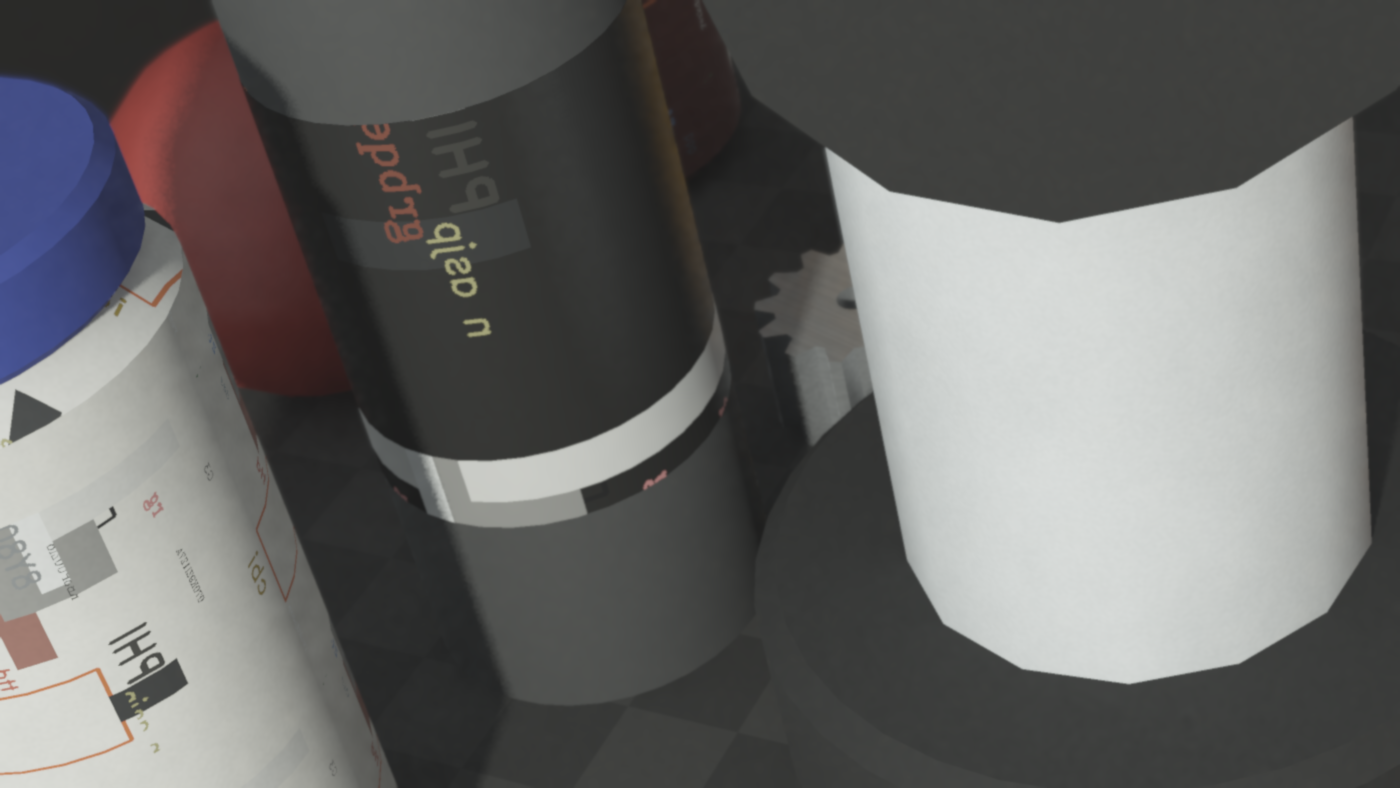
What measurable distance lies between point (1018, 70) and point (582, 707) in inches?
6.98

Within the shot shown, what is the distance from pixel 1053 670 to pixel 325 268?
0.122 m

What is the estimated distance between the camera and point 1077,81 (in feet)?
0.871

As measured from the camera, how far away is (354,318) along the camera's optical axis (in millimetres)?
370

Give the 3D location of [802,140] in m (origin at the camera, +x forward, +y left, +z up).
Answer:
(0.533, -0.022, 0.055)

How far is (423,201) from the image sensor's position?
1.143 feet

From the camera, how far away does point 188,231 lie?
1.472ft

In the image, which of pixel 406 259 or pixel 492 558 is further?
pixel 492 558

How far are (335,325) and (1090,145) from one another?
0.147 metres

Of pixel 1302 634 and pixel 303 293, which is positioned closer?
pixel 1302 634

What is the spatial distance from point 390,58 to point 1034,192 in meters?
0.102

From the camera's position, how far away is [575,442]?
1.236ft

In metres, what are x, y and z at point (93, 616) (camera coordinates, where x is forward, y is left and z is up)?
(0.305, 0.075, -0.027)

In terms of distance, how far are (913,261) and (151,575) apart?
10.3 cm

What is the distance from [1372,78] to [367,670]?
0.222 metres

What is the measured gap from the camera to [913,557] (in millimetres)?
364

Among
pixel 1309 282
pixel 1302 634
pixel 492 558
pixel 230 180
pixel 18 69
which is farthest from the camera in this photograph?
pixel 18 69

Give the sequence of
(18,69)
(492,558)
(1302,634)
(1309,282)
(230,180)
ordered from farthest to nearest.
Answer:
(18,69) > (230,180) > (492,558) > (1302,634) > (1309,282)

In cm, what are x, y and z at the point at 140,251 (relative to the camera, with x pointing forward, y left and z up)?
(30.8, 7.0, 1.8)

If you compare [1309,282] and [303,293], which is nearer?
[1309,282]

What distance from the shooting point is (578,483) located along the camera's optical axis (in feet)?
1.251

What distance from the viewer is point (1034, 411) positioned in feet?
1.035

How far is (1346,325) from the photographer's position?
32.5 centimetres
